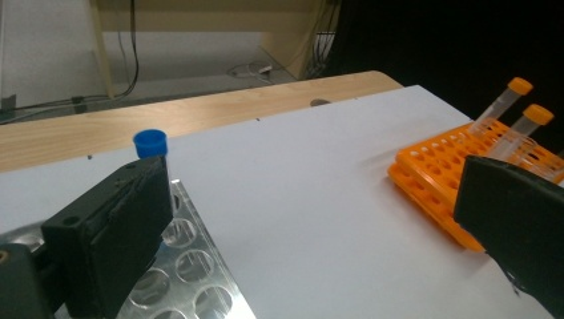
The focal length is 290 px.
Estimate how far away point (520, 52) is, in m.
0.922
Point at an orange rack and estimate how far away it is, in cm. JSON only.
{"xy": [426, 169], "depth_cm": 31.1}
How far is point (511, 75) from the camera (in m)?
0.956
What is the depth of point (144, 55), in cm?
182.6
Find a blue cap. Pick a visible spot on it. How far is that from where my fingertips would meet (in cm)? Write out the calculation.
Where the fingertips would meet: at (307, 164), depth ≈ 11.2 cm
Blue cap: at (149, 140), depth ≈ 15.1 cm
Forward = object depth − fingertip depth = 15.1 − 11.2 = 3.9 cm
Right of the fingertips ≈ -7.9 cm
Down from the fingertips ≈ -1.2 cm
Straight-line distance = √(forward² + right² + down²) = √(3.9² + (-7.9)² + (-1.2)²) = 8.9 cm
